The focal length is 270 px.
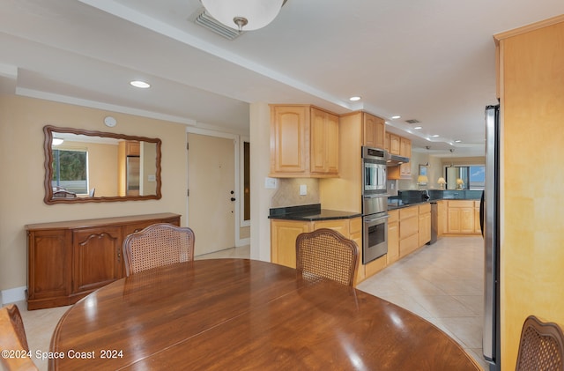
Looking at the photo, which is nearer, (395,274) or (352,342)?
(352,342)

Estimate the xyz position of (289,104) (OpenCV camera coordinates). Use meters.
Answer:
(0.08, -0.90, 2.99)

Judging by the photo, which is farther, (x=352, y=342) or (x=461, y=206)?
(x=461, y=206)

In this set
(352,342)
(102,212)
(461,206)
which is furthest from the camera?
(461,206)

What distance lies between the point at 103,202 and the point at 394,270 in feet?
12.9

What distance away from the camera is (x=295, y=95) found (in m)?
2.71

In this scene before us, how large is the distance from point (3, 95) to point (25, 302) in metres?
2.08

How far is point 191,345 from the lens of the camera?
80 cm

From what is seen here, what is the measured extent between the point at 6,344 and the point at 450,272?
4375 mm

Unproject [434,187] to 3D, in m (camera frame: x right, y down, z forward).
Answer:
(4.95, 0.06, 8.73)

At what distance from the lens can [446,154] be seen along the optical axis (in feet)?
28.1

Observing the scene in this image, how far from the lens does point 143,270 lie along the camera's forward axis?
61.6 inches

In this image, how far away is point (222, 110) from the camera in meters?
3.60

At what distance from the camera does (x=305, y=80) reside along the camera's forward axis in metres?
2.51

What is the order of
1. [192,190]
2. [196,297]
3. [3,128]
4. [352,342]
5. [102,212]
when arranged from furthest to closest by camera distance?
[192,190] → [102,212] → [3,128] → [196,297] → [352,342]

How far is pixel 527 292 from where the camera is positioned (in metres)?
1.56

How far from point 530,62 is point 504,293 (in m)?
1.37

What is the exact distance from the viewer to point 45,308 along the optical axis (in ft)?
8.60

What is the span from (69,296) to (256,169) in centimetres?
227

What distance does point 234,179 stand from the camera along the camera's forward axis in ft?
16.4

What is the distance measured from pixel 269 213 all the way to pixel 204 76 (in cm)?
154

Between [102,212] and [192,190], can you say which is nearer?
[102,212]

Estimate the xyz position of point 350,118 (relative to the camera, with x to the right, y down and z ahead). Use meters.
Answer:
(0.88, -0.86, 3.46)
